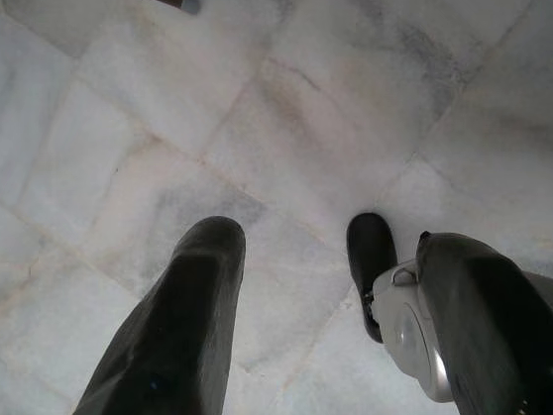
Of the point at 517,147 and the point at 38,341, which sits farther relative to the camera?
the point at 38,341

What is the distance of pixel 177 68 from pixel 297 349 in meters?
0.504

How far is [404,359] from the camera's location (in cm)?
31.2

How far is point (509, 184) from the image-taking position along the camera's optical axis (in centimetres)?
59.2

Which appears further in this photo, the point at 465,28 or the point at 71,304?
the point at 71,304

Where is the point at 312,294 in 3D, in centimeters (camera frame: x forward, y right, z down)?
(64.8, 5.9, 14.0)

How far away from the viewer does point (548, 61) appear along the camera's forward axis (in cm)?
57.9

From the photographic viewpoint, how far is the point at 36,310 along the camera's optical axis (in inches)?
28.99

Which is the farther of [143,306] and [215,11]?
[215,11]

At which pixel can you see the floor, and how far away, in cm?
(302,109), 64.0 cm

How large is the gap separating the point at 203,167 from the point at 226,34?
0.223 meters

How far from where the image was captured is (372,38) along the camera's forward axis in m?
0.619

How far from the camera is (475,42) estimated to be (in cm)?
59.4

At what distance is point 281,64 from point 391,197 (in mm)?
277

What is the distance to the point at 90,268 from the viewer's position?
715 millimetres

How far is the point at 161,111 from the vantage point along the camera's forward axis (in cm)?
68.1

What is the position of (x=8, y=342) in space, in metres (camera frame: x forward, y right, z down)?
(0.748, -0.483, 0.243)

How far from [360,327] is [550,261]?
30.6 cm
